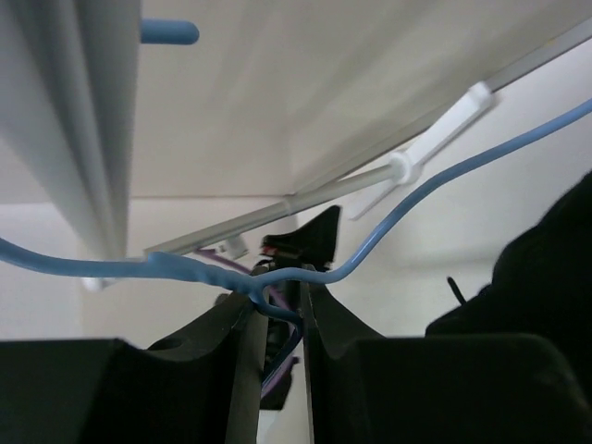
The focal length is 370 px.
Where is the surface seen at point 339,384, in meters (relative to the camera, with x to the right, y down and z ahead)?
(0.004, 0.017, 0.038)

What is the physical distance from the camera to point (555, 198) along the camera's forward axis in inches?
16.81

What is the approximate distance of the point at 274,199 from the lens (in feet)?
3.564

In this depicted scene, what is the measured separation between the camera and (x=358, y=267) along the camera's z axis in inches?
30.65

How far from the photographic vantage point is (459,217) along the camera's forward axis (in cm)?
54.8

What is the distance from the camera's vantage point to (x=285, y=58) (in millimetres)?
420

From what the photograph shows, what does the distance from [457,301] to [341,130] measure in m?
0.343

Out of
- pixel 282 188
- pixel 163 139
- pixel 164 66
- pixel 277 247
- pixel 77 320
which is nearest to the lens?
pixel 164 66

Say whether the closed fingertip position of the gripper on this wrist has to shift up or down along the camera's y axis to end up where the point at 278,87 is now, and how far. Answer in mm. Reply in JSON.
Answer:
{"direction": "up", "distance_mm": 200}

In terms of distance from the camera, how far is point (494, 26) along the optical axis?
1.358 ft

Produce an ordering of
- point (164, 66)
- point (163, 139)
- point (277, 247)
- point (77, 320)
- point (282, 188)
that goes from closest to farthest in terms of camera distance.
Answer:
point (164, 66), point (277, 247), point (163, 139), point (77, 320), point (282, 188)

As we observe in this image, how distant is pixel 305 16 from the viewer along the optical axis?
0.356 metres

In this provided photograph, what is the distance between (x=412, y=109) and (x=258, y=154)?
0.298 meters

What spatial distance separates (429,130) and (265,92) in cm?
27.1

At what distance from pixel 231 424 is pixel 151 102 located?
19.14 inches

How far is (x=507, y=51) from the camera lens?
0.461 metres

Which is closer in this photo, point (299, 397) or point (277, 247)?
point (277, 247)

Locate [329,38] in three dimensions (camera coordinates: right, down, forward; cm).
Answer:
(3.5, -20.2, 39.5)

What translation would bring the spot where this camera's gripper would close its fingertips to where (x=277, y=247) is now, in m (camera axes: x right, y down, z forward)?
(-0.020, 0.010, 0.326)

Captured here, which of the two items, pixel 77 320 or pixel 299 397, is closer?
pixel 77 320

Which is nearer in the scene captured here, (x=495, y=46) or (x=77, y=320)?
(x=495, y=46)

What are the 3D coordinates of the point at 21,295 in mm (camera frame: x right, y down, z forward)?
(-582, 149, 762)

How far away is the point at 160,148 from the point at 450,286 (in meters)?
0.524

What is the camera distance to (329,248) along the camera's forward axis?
505 mm

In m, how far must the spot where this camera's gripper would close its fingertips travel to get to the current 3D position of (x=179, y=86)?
0.381

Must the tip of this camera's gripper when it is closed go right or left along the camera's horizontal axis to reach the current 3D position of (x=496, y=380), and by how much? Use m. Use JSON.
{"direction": "right", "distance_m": 0.022}

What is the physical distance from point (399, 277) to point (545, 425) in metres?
0.666
